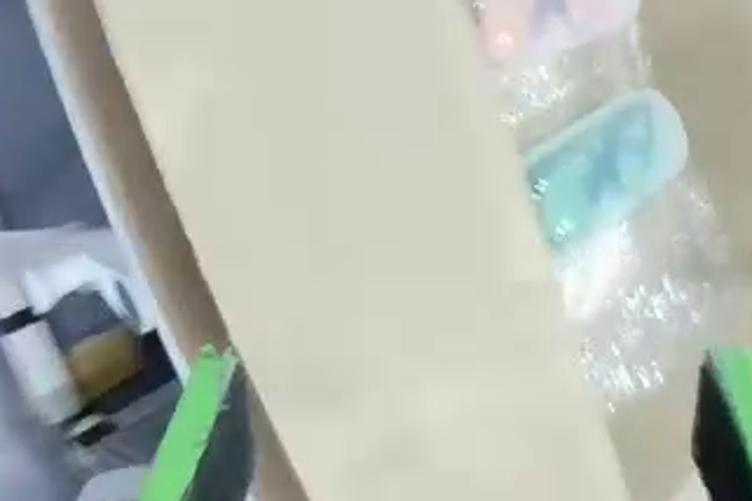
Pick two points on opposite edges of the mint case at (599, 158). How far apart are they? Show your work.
Real size: about 6.5 cm
Endpoints: (576, 122), (634, 211)
Size in the image = sqrt((634 - 576)^2 + (211 - 122)^2) = 106 px
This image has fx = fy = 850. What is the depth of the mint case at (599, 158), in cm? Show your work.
Depth = focal length * real size / size in the image = 850 * 6.5 / 106 = 52.1 cm
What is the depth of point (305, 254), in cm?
30.0
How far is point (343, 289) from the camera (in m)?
0.307
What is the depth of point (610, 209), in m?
0.497
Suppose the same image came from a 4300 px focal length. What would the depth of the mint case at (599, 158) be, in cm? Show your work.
Depth = focal length * real size / size in the image = 4300 * 6.5 / 106 = 263.7 cm
